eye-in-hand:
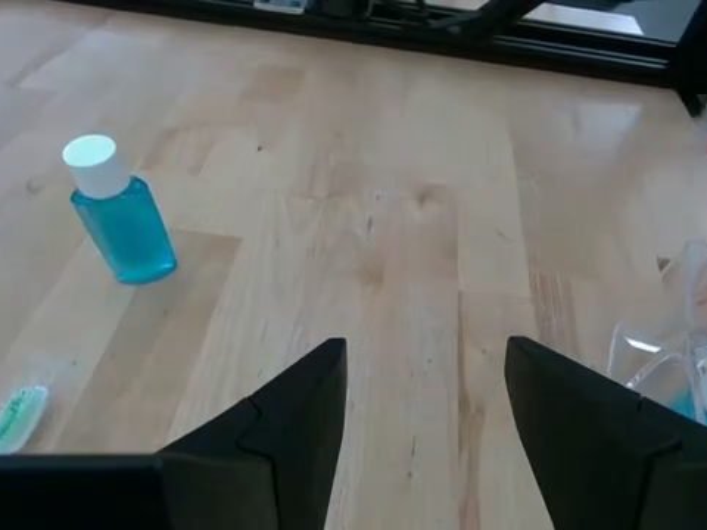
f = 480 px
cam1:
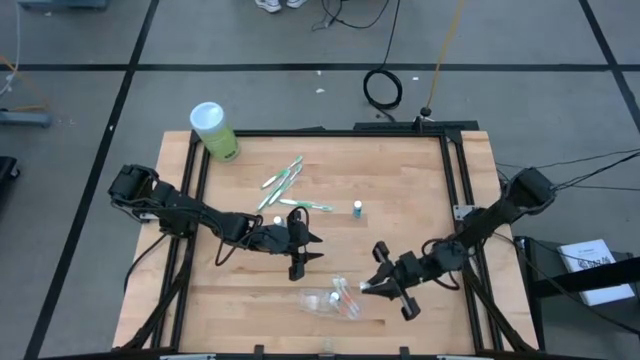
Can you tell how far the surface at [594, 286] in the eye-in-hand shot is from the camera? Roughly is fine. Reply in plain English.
30 cm.

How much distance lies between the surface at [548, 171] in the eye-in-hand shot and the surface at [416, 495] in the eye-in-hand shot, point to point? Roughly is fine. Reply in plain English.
Looks like 28 cm.

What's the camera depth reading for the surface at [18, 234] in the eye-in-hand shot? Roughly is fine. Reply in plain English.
30 cm, roughly.

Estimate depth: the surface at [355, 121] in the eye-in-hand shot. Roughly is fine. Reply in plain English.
It's 41 cm away.

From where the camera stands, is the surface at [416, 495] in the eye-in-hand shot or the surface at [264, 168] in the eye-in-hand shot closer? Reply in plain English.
That's the surface at [416, 495] in the eye-in-hand shot.

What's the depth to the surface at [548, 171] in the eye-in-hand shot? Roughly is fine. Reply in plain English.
38 cm from the camera.

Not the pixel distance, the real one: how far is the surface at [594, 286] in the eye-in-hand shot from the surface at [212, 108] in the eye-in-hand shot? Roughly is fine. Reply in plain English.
Roughly 33 cm.

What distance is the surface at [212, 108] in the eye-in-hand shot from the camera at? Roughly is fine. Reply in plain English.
41 cm, roughly.

